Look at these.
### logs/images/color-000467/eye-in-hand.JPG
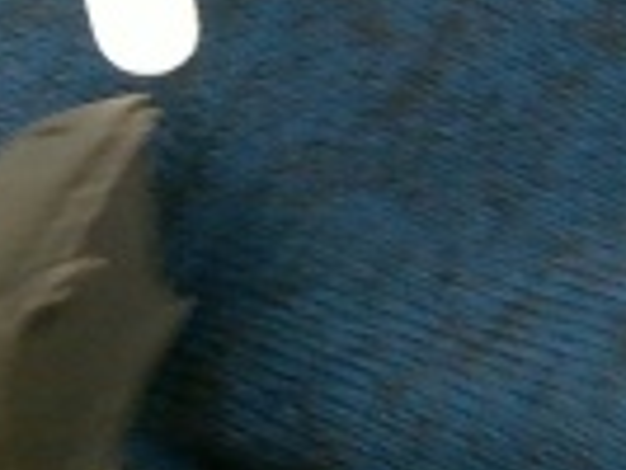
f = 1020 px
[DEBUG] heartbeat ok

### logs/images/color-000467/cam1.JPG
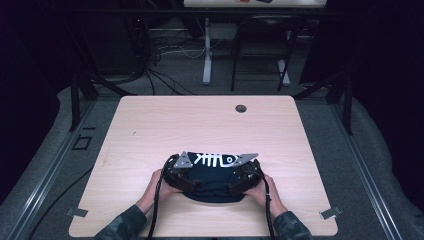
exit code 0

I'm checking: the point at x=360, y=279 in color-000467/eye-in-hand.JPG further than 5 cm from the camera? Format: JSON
{"result": true}
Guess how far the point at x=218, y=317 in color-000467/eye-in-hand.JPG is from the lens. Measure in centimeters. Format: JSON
{"result_cm": 10}
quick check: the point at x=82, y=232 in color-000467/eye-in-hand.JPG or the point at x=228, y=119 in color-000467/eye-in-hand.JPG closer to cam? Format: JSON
{"result": "point at x=82, y=232 in color-000467/eye-in-hand.JPG"}
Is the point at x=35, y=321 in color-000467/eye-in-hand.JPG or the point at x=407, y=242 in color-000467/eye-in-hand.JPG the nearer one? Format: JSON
{"result": "point at x=35, y=321 in color-000467/eye-in-hand.JPG"}
